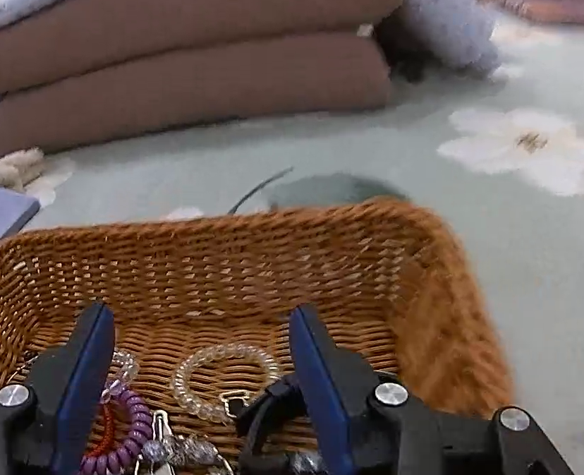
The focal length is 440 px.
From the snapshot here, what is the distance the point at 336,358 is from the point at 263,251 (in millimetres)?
148

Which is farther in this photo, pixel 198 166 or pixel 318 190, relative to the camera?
pixel 198 166

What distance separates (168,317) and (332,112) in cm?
36.8

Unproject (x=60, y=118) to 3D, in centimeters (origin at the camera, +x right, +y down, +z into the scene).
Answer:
(-32.1, -16.6, 52.9)

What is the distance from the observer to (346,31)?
51.4cm

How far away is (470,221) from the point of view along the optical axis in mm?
316

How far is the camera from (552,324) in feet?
0.737

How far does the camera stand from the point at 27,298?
25.6 centimetres

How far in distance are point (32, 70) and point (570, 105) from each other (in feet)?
2.451

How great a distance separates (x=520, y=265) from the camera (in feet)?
0.882

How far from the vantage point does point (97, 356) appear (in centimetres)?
9.7

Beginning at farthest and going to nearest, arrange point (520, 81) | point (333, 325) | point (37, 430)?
point (520, 81) > point (333, 325) > point (37, 430)

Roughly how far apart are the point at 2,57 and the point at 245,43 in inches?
14.02

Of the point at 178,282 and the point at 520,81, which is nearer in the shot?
the point at 178,282

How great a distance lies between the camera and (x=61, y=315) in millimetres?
264

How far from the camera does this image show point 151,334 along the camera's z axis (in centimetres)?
24.6

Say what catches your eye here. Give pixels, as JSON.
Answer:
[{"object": "pale ring bracelet", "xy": [226, 381]}, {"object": "black band", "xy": [269, 420]}]

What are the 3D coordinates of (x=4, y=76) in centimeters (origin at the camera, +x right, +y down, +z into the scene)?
(-41.6, -23.6, 50.2)
